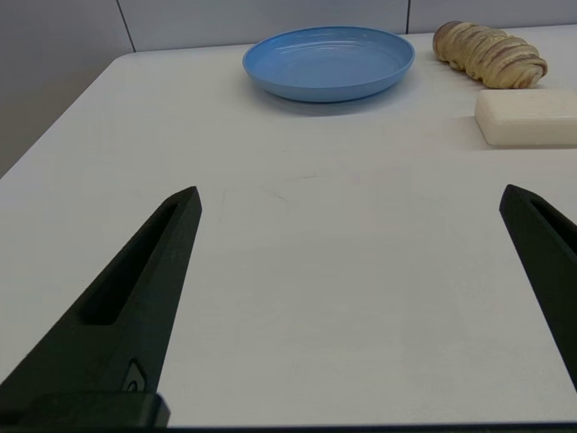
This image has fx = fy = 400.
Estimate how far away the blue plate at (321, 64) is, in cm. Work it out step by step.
True span ~ 19.6 cm
Edge pixels: (244, 68), (412, 60)
Apparent span = sqrt((412 - 244)**2 + (68 - 60)**2) = 168 px
Depth = focal length * true span / apparent span = 400 * 19.6 / 168 = 46.7 cm
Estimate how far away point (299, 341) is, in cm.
21.9
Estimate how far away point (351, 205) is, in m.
0.303
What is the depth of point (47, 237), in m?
0.296
